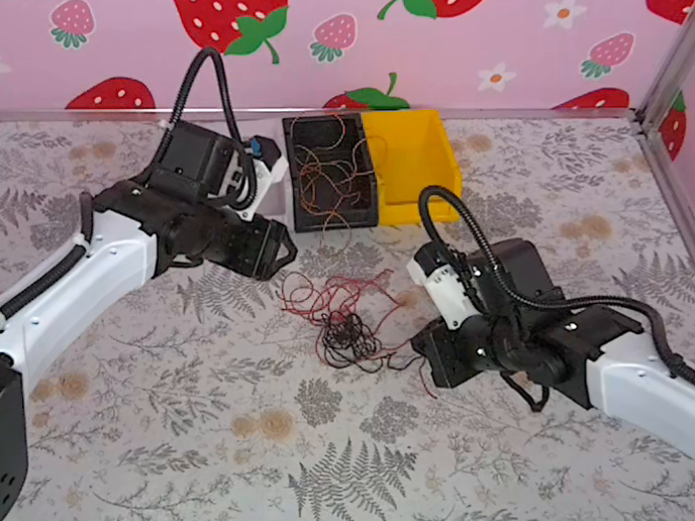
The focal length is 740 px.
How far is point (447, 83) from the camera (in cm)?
123.4
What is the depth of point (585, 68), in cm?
120.8
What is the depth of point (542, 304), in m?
0.68
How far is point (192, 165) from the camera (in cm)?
68.8
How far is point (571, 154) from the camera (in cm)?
119.0
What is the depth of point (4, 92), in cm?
122.7
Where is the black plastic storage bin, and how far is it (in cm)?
(351, 165), 109.8 cm
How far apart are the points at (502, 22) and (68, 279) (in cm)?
84.3
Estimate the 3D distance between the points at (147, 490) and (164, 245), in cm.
37.9
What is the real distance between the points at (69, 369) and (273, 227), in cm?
37.2
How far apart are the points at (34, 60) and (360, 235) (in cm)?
59.2
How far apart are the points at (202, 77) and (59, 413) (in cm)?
47.7
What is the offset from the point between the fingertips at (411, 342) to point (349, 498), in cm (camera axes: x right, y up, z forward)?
-7.7, -17.4, -2.5
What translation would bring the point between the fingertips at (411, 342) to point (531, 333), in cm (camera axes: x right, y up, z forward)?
6.9, 5.1, -20.3
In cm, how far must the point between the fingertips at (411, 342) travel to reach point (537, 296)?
22.7
